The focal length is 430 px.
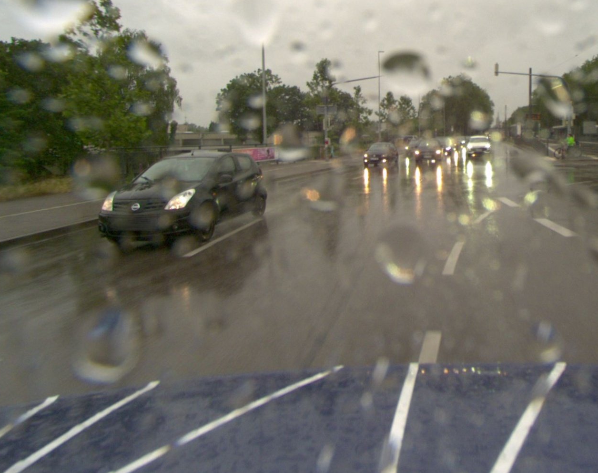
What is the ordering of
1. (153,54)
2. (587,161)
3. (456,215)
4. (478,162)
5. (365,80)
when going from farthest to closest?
(153,54)
(478,162)
(365,80)
(587,161)
(456,215)

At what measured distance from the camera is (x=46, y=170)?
6845 centimetres

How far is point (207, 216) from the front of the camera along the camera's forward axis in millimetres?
8032

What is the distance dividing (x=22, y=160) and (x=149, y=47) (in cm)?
2440

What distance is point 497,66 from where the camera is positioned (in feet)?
84.6

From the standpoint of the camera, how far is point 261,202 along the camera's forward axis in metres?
9.96

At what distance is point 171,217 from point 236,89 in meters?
67.9

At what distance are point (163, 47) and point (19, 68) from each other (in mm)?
17978

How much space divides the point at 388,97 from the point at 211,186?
56356 mm

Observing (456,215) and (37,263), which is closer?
(37,263)

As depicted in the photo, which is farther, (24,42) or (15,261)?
(24,42)

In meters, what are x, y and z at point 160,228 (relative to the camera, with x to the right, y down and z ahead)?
(-1.93, -0.19, 7.35)

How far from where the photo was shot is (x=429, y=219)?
349 inches

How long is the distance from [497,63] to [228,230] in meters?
24.9

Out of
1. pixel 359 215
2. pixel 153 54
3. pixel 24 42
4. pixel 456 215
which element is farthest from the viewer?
pixel 153 54

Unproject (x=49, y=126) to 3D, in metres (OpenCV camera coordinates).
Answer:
(-20.54, -9.92, 43.20)

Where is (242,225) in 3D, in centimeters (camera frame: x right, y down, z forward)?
(-97, -27, 922)

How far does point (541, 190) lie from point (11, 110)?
44.5 meters

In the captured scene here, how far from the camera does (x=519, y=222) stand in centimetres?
775

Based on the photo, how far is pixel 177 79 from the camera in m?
58.1

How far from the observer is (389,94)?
5928 centimetres

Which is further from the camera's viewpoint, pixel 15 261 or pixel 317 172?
pixel 317 172

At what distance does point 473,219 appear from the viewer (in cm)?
845
